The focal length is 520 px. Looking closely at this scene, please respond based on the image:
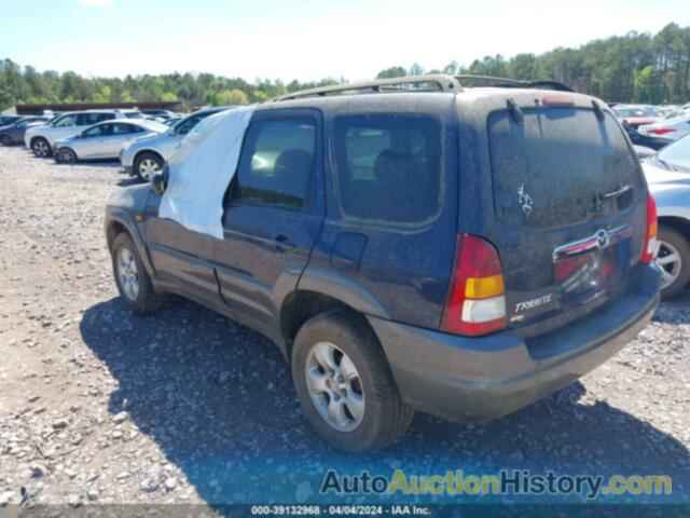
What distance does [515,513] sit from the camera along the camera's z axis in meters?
2.48

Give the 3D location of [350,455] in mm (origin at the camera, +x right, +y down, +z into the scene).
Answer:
(33, 1091, 2861)

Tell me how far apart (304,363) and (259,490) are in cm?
70

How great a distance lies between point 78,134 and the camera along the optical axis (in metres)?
18.0

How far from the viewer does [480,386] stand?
2213 millimetres

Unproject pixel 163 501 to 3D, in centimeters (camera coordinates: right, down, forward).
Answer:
(-92, 123, 262)

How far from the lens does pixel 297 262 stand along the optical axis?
284 cm

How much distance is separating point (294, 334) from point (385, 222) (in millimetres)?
1074

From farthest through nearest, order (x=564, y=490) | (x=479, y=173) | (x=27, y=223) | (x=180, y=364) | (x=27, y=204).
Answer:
(x=27, y=204)
(x=27, y=223)
(x=180, y=364)
(x=564, y=490)
(x=479, y=173)

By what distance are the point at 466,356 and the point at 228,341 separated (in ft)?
8.31

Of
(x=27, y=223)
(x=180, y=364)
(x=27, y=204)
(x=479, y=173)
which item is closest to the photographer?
(x=479, y=173)

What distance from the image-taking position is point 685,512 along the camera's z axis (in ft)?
7.98

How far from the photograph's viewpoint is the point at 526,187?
2322 millimetres

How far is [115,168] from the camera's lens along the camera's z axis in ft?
53.1

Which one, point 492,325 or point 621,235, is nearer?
point 492,325

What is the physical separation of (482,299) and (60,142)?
19179mm

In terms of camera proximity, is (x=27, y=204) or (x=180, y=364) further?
(x=27, y=204)

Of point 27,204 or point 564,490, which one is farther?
point 27,204

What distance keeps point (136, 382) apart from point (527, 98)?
3.15 m

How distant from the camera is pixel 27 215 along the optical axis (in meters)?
9.56

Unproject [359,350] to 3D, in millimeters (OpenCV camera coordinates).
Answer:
(72, 452, 2562)

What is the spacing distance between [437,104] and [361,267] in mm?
829

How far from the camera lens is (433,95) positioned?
240 cm
